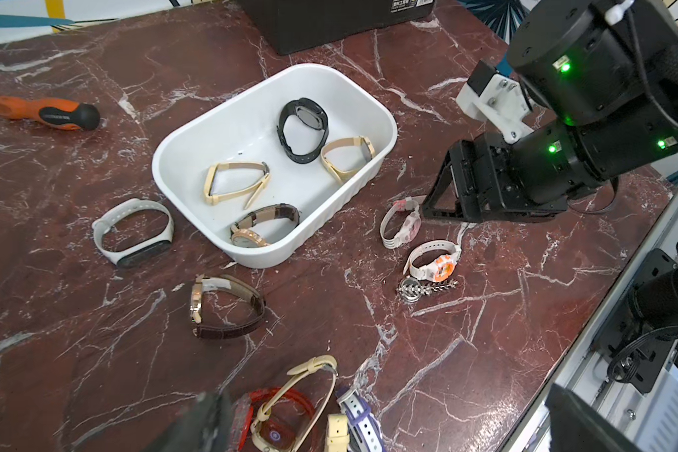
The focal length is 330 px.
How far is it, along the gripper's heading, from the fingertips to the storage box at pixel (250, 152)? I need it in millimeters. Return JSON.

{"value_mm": 342}

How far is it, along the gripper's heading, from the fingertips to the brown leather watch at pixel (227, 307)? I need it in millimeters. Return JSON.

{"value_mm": 192}

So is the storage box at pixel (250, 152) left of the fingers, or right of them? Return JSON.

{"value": "left"}

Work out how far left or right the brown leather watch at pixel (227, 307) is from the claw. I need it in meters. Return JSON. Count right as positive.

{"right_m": -0.158}

